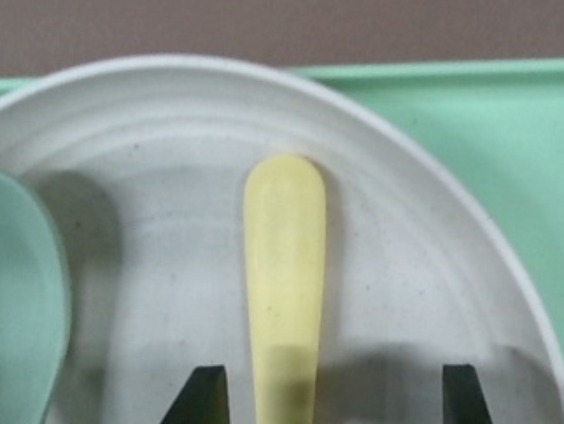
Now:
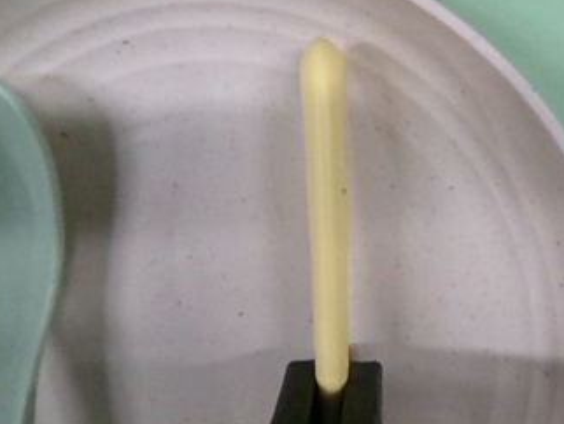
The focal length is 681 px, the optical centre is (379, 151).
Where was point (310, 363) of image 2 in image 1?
on the gripper
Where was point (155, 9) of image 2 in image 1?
[162, 120]
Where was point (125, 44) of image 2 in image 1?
[135, 148]
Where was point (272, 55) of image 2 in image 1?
[264, 163]
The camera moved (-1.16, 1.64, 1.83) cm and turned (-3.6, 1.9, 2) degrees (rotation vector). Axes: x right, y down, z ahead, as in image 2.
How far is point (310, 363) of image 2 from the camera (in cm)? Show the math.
Match in image 1: it moves with the camera, so can't triangulate
Depth ≈ 15.8 cm
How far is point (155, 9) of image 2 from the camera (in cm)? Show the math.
Match in image 1: (162, 120)
Lens distortion: small
With the camera's turn undone = (162, 120) rotated by (3.6, -1.9, -2) degrees = (134, 84)
Disparity in y = 84 - 9 = 75 px
Pixels from centre = 84 - 151 = -67 px
Depth = (focal length * move down - pixels from centre * move ahead) / disparity = (681 * 1.64 - (-67) * 1.83) / 75 = (1116.84 - (-122.61)) / 75 = 1239.45 / 75 = 16.5 cm
